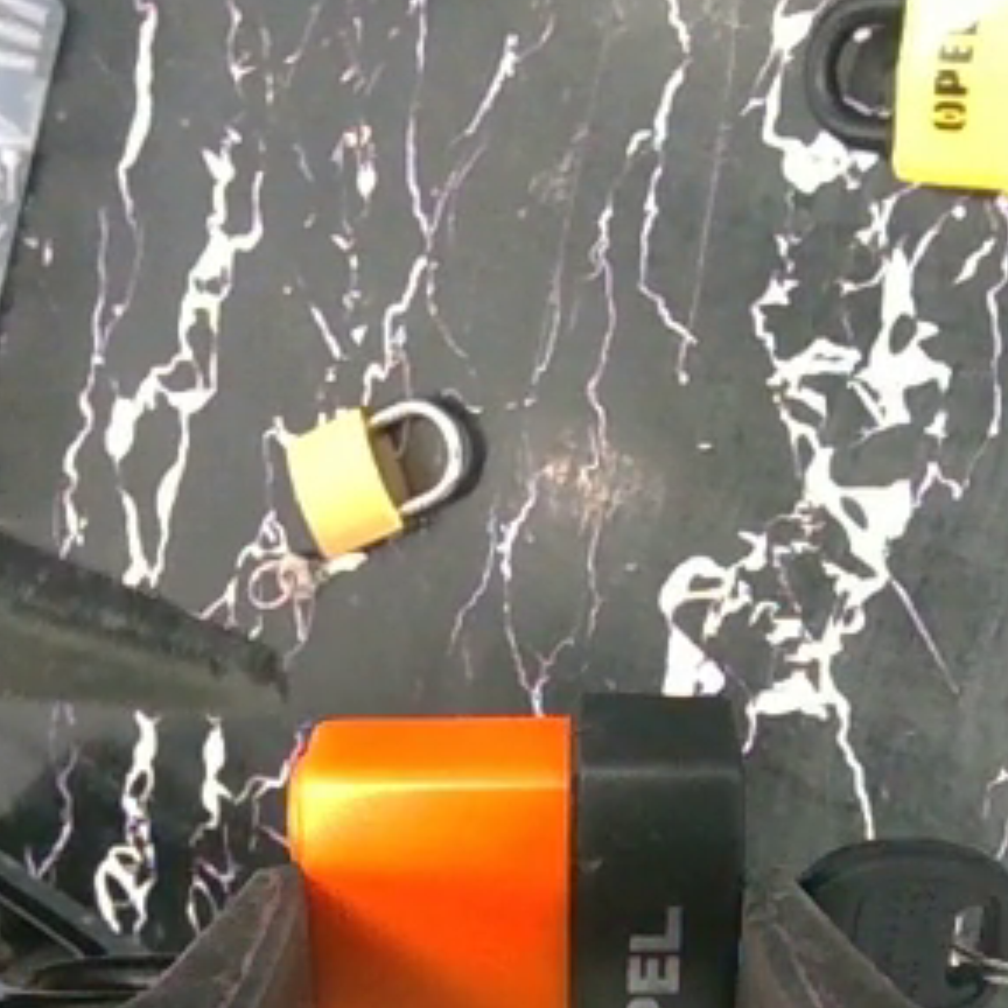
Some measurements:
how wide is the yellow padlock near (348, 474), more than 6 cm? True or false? False.
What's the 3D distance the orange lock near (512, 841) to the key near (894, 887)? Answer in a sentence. I'd say 25.4 cm.
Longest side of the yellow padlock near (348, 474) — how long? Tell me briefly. around 5.3 cm
